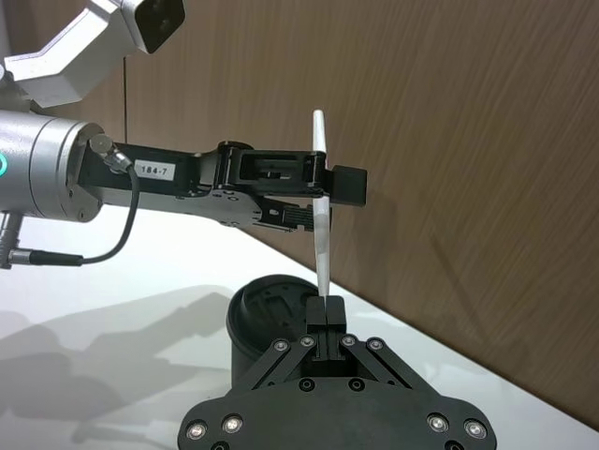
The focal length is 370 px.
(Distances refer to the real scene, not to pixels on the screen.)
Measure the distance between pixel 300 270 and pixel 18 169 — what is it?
1.077 feet

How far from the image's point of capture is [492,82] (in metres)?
0.30

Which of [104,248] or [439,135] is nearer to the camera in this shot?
[439,135]

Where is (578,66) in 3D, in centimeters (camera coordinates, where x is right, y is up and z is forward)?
(20.8, 11.8, 27.1)

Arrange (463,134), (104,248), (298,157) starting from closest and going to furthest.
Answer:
(298,157), (463,134), (104,248)

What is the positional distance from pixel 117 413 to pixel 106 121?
0.50m

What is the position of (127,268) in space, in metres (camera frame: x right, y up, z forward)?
(-0.190, -0.049, 0.411)

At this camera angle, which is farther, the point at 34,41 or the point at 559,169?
the point at 34,41

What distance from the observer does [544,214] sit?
315 millimetres

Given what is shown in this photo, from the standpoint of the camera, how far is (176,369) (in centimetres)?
31.9

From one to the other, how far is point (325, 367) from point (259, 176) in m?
0.09

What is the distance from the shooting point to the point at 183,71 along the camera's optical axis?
481 millimetres

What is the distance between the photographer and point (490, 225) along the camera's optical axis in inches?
13.47

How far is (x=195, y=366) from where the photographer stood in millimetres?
325

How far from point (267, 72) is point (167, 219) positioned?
241mm

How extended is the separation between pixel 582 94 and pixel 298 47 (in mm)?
255

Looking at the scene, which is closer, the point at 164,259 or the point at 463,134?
the point at 463,134

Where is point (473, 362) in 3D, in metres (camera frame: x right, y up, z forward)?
(0.190, -0.149, 0.396)

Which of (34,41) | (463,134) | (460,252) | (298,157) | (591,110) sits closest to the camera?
(298,157)

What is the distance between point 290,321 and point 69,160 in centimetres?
16.6

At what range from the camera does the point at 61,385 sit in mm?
288

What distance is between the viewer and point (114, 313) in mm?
355

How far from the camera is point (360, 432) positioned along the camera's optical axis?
9.2cm
